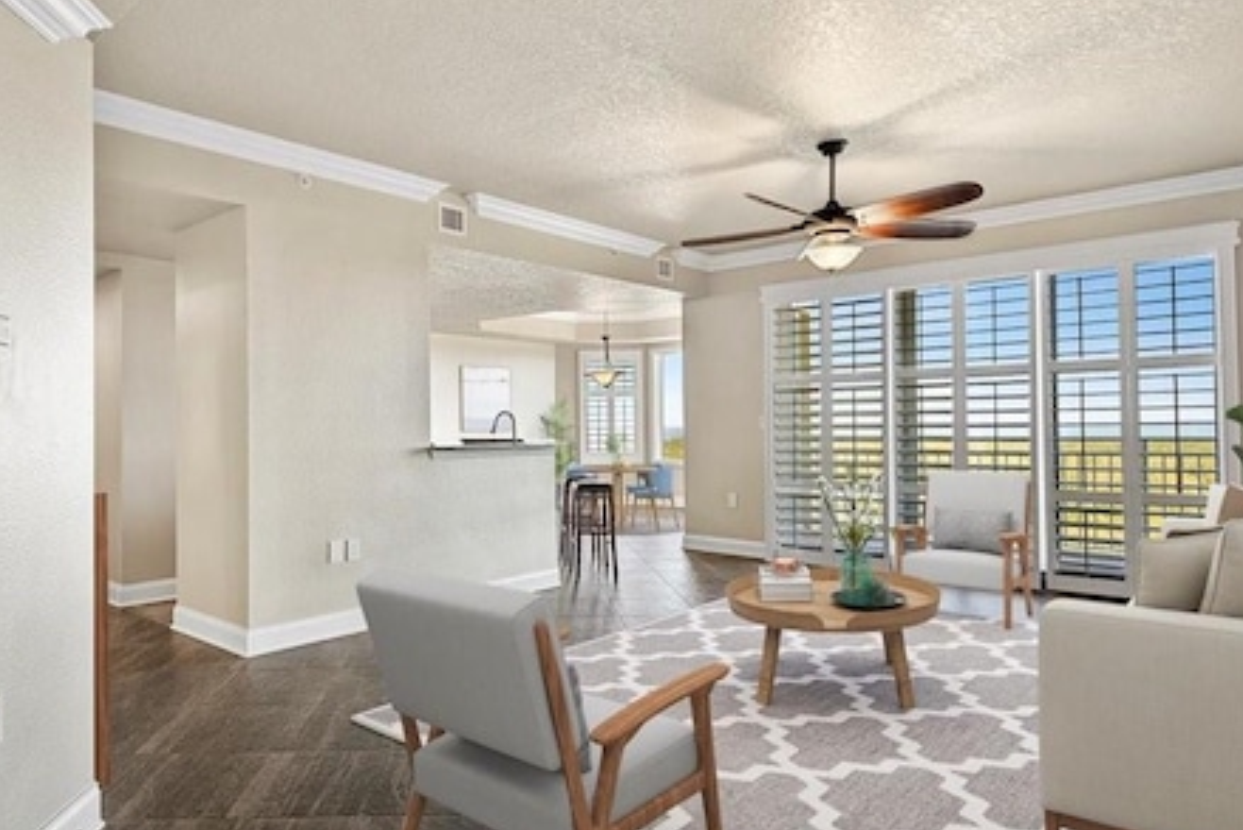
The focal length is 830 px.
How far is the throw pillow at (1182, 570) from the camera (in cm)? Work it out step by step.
Opposite edges: (1136, 562), (1212, 562)
Physical size ≈ 20.2 cm
Size in pixels = 1212 - 1136 = 76 px
Depth = focal length × physical size / size in pixels = 830 × 20.2 / 76 = 220.6 cm
